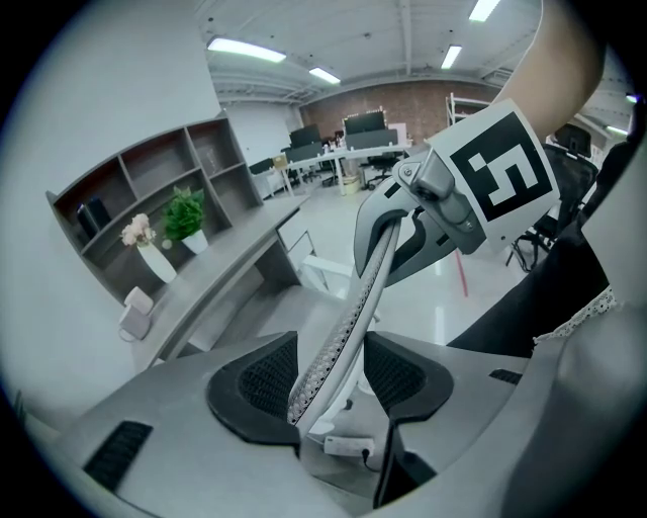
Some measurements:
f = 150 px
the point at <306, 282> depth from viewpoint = 0.913 m.
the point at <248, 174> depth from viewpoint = 0.762 m.
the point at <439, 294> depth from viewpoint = 0.892 m.
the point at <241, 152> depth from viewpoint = 0.687 m.
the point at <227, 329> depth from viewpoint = 0.721 m.
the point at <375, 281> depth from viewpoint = 0.104 m.
